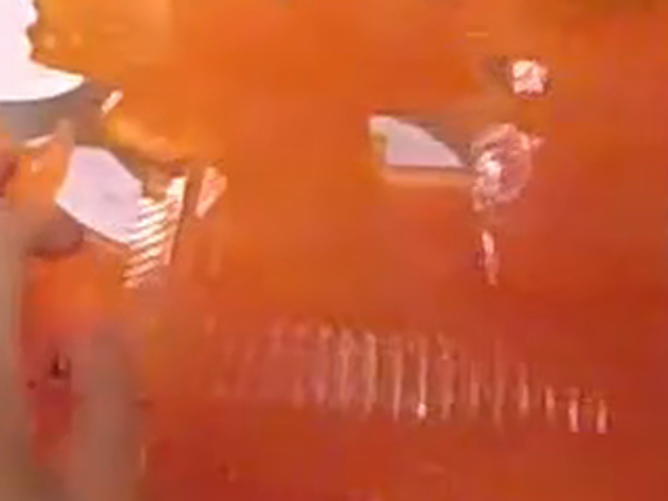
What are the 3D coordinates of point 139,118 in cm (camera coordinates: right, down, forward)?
(-5.8, -3.9, 48.4)

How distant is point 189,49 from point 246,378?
0.16 metres

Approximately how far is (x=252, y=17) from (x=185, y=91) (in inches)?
1.27

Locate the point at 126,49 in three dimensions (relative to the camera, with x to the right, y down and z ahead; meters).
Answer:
(-0.058, -0.057, 0.458)

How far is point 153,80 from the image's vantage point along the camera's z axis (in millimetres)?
470

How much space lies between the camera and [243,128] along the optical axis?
1.591 feet

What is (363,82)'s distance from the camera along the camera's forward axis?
478mm

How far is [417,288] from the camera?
1.852 feet

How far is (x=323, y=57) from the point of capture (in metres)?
0.47

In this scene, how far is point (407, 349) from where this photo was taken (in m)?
0.57

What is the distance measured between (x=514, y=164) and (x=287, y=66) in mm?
82

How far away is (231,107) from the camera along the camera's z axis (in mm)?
479

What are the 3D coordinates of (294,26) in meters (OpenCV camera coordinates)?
(-0.011, -0.063, 0.460)

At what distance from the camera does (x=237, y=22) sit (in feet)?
1.50

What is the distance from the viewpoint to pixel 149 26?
45.1cm

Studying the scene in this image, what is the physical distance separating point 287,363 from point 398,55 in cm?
14.0
